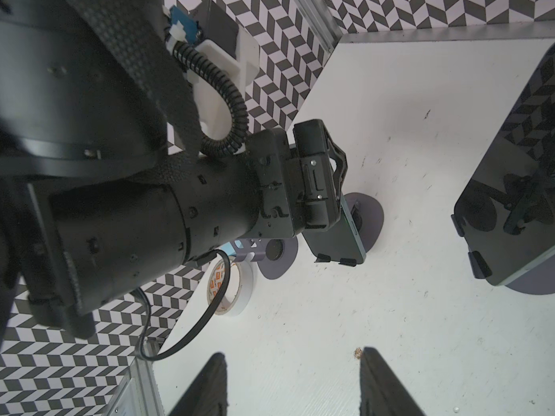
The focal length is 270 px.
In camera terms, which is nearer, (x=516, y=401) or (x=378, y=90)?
(x=516, y=401)

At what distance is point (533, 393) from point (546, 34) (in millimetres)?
348

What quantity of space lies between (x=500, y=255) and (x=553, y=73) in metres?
0.11

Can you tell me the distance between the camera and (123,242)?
11.1cm

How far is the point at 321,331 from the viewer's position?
0.33 metres

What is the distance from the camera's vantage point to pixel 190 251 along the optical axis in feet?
0.46

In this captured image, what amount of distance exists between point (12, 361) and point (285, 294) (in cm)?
49.0

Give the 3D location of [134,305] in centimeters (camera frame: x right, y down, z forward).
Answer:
(-29.4, 19.2, 55.0)

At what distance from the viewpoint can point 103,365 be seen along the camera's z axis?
1.836 feet

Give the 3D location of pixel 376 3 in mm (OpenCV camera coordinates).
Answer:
(159, -304, 428)

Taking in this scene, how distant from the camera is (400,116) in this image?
36.2cm

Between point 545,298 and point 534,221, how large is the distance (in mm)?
112

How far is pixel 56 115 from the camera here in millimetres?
82

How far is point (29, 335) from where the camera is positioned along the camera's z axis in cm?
46.1

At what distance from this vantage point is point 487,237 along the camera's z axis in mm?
195

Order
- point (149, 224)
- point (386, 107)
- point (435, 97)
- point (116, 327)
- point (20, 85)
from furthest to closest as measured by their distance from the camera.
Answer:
1. point (116, 327)
2. point (386, 107)
3. point (435, 97)
4. point (149, 224)
5. point (20, 85)

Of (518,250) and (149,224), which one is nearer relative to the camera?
(149,224)

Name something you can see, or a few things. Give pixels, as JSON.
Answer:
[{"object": "tape roll", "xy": [230, 288]}]
